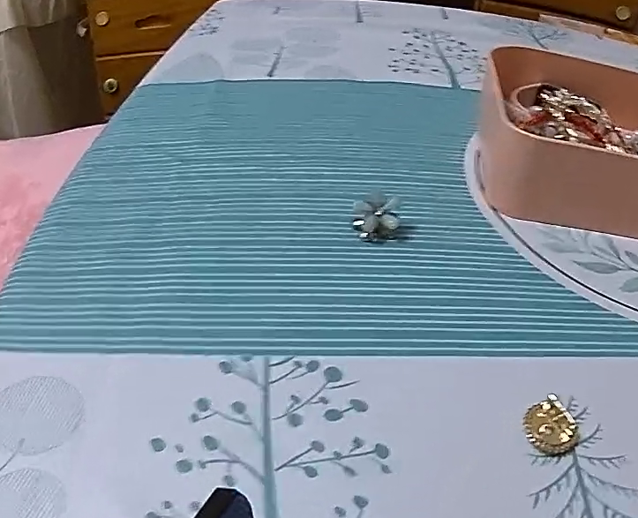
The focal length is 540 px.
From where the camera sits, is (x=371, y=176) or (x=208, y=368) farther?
(x=371, y=176)

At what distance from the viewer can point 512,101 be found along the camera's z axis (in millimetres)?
305

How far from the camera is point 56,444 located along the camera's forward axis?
16.8 cm

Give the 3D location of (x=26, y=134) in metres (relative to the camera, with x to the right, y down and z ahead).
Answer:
(-0.703, -0.315, 1.136)

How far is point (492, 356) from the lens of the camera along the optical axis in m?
0.19

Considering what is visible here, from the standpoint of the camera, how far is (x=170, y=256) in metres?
0.23

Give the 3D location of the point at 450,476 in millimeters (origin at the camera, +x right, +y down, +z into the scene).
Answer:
(40, 67, 156)

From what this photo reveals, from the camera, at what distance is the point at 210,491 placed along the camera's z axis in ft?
0.51

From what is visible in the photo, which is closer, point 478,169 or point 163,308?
point 163,308

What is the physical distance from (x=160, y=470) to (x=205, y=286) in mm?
80

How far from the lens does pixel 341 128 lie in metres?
0.31

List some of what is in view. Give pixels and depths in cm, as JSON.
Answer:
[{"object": "round gold brooch", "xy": [551, 426], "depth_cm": 16.2}]

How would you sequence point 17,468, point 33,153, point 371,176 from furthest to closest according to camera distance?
point 33,153
point 371,176
point 17,468

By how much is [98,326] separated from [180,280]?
0.129 ft

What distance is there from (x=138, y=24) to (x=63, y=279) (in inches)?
40.66

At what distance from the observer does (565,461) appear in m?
0.16

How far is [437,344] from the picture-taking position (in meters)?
0.20

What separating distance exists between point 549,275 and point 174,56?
0.33 m
